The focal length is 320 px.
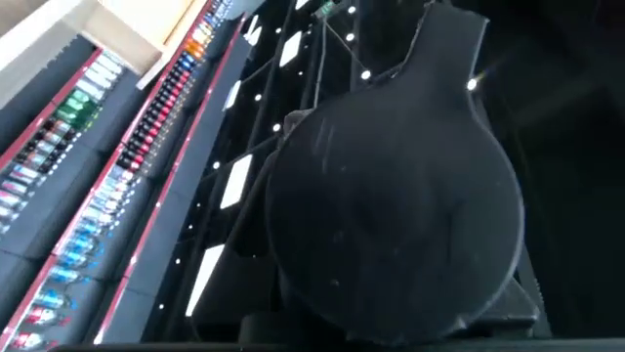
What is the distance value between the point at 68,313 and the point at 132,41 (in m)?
1.956

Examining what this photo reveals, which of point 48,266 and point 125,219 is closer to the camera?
point 48,266

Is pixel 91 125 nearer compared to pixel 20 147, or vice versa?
pixel 20 147

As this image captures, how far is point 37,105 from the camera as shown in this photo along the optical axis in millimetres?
2092

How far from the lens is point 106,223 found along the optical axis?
7.248 feet

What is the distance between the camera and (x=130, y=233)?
7.642 feet

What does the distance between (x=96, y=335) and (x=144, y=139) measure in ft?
4.674

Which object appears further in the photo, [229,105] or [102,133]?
[229,105]

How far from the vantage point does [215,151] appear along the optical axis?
10.388 feet

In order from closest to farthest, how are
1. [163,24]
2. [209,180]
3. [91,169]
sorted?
[163,24] < [91,169] < [209,180]

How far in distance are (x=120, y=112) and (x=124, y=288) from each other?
1.361 m

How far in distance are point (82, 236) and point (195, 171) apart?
1.048m

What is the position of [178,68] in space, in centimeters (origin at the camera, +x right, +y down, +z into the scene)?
(-126.3, -99.2, 303.3)

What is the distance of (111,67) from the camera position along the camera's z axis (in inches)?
94.23

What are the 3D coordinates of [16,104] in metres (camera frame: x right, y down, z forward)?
(-1.893, -0.441, 2.036)

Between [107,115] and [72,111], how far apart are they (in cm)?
35.8

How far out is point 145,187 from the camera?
2.504 m

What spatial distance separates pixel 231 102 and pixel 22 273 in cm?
225.5

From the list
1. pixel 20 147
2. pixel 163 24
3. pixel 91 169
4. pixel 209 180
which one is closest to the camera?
pixel 163 24

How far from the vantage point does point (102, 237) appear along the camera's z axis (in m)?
2.170

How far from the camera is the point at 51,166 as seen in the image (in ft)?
6.494

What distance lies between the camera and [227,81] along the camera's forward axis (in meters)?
3.437

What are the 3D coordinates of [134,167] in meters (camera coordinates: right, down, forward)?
(-1.362, -0.042, 2.452)
